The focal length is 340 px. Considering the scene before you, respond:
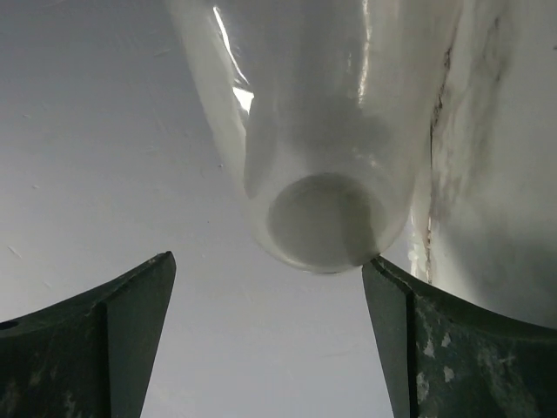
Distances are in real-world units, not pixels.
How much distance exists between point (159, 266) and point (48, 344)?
62mm

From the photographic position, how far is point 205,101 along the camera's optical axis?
160 millimetres

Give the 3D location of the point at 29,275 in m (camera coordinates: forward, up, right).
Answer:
(0.207, -0.039, -0.155)

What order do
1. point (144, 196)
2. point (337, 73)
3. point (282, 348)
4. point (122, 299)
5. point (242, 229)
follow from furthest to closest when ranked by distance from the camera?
point (282, 348) → point (242, 229) → point (144, 196) → point (337, 73) → point (122, 299)

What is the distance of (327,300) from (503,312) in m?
0.157

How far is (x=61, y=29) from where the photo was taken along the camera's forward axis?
0.126m

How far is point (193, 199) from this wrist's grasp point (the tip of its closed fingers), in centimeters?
5.8

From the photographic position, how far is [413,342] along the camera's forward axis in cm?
9.1

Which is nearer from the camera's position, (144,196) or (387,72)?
(387,72)

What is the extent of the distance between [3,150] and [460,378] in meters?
0.195

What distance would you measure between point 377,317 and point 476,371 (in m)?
0.065

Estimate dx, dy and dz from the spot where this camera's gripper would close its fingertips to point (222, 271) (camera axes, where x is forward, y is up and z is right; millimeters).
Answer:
(70, -19, -32)

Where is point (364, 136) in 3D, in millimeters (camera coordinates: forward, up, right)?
(168, 37, 41)

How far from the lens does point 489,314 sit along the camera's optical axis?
0.245 ft

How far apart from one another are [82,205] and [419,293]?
0.551ft

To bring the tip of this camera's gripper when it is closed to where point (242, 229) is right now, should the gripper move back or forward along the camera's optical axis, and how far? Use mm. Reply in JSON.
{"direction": "forward", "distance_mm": 49}

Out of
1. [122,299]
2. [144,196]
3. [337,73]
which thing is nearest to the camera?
[122,299]

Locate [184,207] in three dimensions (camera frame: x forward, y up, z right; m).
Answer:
(0.184, 0.002, -0.052)

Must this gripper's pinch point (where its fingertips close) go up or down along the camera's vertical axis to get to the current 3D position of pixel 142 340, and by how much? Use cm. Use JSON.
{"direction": "down", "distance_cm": 2.3}

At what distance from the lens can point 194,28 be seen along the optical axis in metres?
0.143

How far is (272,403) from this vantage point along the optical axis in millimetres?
353

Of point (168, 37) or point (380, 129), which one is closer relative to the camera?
point (168, 37)

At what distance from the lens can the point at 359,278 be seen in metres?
0.237

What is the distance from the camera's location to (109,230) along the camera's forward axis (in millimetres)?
189

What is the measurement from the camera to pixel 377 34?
140 mm

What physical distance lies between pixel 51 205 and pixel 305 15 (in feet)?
0.508

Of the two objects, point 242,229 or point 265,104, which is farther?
point 242,229
